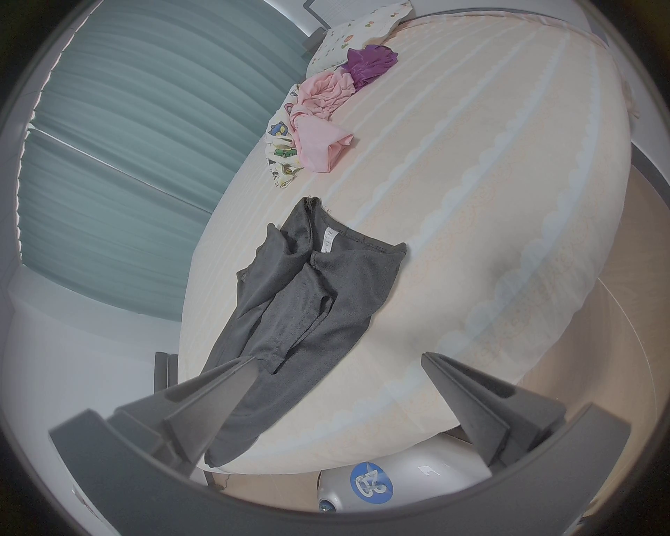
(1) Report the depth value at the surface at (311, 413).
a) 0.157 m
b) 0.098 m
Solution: a)
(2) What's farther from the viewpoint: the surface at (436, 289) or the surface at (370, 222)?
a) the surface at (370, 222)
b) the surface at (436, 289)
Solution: a)
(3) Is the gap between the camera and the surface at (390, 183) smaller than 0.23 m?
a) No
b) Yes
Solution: b)
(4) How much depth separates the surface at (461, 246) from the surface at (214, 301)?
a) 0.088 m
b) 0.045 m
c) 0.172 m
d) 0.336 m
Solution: d)
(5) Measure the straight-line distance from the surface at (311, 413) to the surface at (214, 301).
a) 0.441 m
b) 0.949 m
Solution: a)
